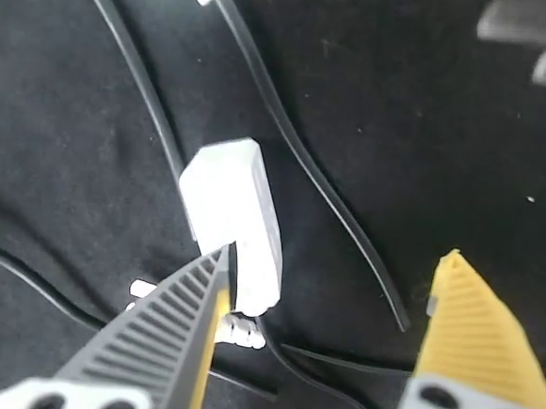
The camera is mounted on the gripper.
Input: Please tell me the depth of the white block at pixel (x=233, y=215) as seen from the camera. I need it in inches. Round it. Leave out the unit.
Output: 5
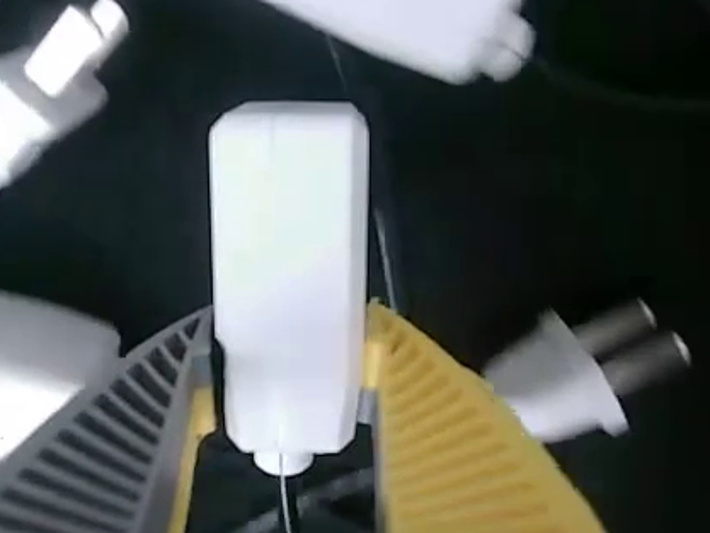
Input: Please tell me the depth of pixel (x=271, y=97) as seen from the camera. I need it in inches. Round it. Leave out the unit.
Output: 5
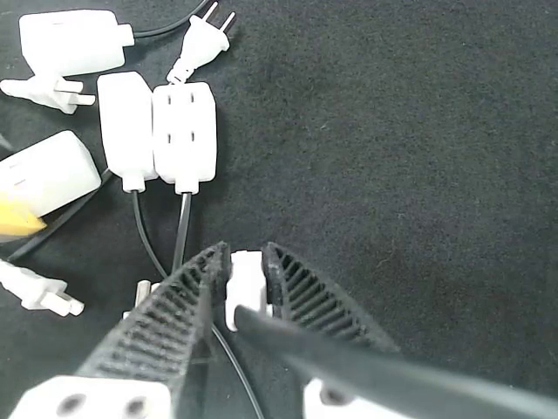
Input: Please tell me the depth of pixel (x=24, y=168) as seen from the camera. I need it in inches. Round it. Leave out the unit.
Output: 8
